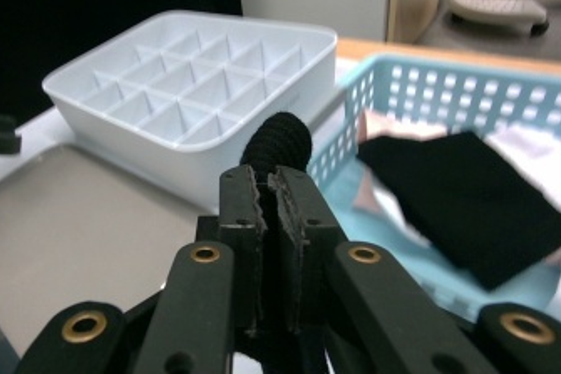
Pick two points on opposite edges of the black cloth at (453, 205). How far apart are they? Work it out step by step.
Real size: about 7.5 cm
Opposite edges: (426, 235), (499, 157)
Size in pixels = sqrt((499 - 426)^2 + (235 - 157)^2) = 107 px
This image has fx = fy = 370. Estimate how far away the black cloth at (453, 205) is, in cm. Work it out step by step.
Distance = focal length * real size / size in pixels = 370 * 7.5 / 107 = 25.9 cm
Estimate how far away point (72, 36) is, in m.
1.302
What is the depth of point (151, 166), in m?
0.370
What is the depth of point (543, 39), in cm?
148.6
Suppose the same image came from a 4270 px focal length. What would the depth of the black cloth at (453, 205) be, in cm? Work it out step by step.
Distance = focal length * real size / size in pixels = 4270 * 7.5 / 107 = 299.3 cm
